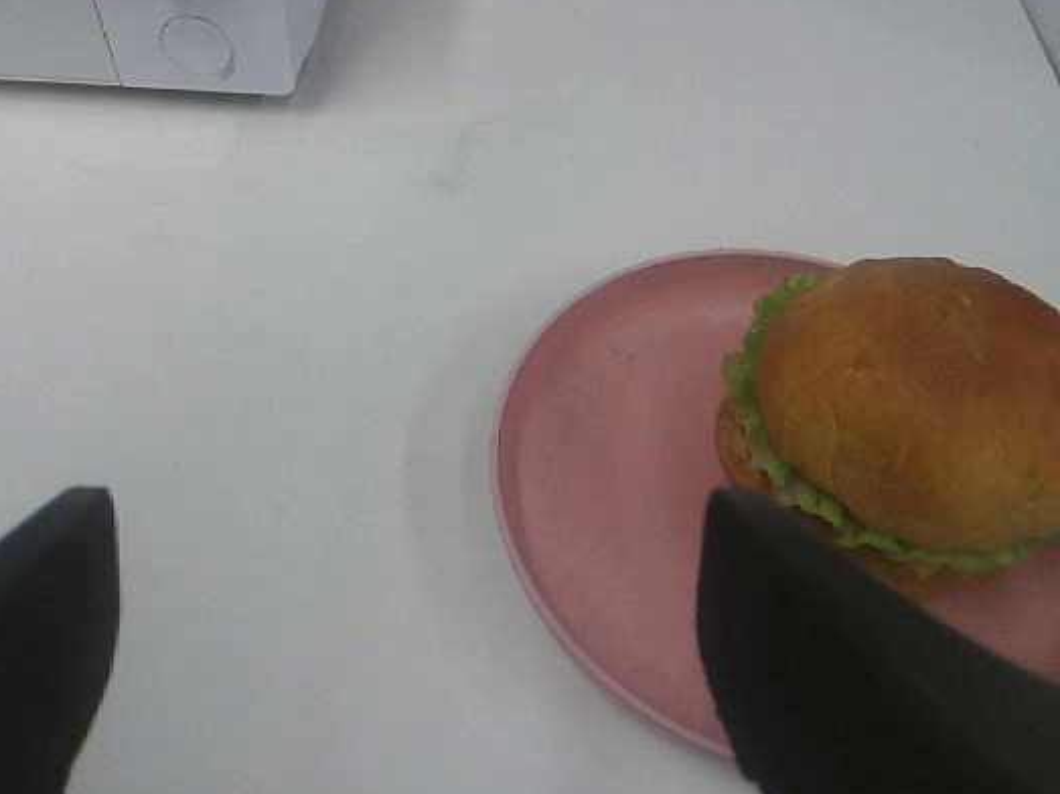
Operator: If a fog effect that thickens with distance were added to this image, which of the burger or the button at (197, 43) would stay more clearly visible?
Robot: the burger
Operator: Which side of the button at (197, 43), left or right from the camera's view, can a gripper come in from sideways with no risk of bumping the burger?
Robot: left
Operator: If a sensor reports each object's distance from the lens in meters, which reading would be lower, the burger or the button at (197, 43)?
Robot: the burger
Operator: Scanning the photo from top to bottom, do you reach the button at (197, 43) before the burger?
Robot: yes
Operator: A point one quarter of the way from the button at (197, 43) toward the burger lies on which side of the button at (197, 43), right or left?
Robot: right
